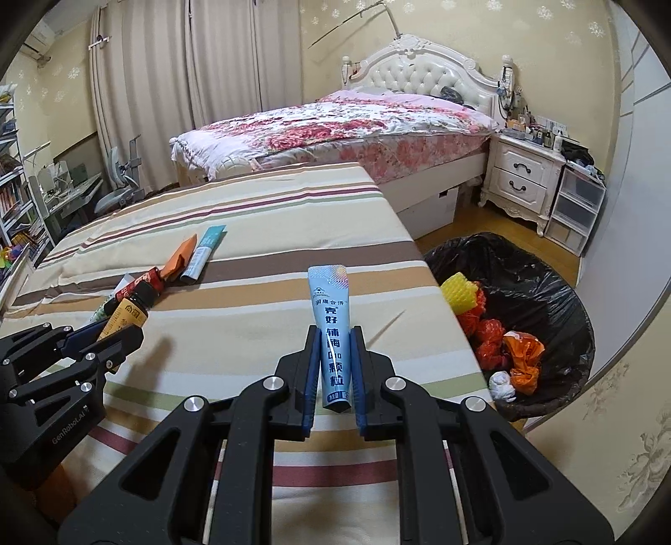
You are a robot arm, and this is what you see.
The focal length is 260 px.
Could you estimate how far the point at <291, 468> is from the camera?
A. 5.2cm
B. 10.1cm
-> B.
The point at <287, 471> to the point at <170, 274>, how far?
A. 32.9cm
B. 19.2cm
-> B.
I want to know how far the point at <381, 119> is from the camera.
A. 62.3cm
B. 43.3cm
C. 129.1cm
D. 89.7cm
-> D.
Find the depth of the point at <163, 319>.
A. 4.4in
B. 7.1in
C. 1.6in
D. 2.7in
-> B.
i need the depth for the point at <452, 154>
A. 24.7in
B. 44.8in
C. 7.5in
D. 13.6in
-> B.
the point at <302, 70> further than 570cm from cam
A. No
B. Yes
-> A.
